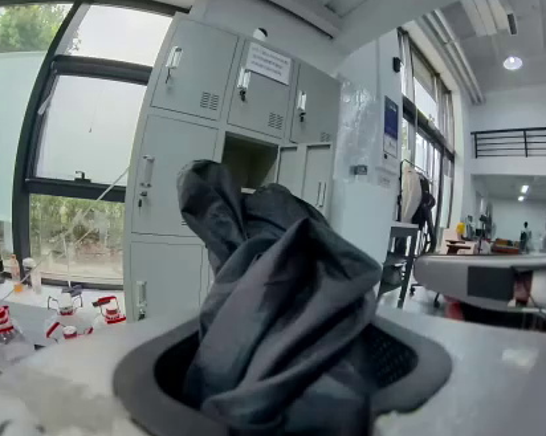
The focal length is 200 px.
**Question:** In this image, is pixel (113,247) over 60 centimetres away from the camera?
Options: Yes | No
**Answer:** Yes

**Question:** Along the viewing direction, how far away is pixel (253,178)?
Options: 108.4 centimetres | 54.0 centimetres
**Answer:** 108.4 centimetres

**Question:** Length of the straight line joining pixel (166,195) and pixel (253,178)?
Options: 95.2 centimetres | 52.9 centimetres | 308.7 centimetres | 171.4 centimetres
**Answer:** 52.9 centimetres

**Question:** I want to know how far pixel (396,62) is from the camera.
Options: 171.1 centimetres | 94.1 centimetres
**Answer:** 171.1 centimetres

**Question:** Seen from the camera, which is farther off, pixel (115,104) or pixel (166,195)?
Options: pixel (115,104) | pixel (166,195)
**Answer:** pixel (115,104)

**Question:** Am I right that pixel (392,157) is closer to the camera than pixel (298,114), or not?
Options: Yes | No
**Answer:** No

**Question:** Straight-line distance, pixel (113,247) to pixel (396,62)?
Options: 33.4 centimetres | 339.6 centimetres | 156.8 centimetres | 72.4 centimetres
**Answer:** 339.6 centimetres

